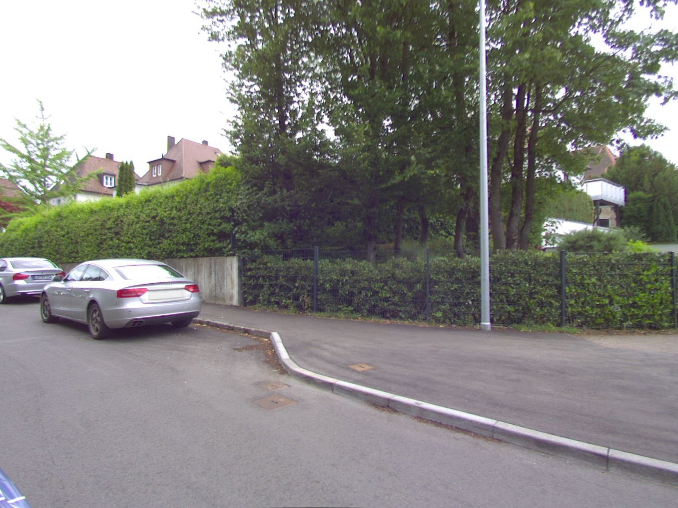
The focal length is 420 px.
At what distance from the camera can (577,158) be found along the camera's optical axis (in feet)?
43.8

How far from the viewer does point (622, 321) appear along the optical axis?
328 inches

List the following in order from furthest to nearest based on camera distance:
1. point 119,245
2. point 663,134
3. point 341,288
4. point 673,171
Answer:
1. point 673,171
2. point 119,245
3. point 663,134
4. point 341,288

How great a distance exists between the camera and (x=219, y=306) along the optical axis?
10884 mm

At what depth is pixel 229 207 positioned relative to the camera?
10.9 m

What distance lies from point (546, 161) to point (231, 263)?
1053 cm

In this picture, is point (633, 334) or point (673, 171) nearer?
point (633, 334)

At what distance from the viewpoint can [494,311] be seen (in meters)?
8.24

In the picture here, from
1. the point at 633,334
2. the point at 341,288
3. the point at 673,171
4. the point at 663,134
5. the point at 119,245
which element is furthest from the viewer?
the point at 673,171

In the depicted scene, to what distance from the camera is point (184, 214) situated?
1233cm

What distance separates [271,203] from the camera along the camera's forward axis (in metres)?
10.4

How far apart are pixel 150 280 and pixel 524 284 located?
6.87 m

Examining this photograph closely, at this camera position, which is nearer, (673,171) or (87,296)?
(87,296)

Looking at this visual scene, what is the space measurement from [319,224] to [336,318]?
4494 millimetres

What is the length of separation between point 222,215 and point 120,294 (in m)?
4.58

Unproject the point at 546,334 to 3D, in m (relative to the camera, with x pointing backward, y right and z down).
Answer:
(-7.87, 3.74, 1.42)

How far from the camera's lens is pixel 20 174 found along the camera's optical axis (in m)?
30.6

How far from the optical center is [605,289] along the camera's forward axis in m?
8.36

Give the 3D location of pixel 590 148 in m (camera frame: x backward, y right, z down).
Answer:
(-14.75, 8.45, -3.46)

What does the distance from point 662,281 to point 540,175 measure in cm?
748

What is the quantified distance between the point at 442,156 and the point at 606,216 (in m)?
39.9

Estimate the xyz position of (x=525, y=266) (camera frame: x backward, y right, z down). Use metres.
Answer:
(-8.32, 3.56, 0.24)

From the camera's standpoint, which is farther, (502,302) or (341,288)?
(341,288)
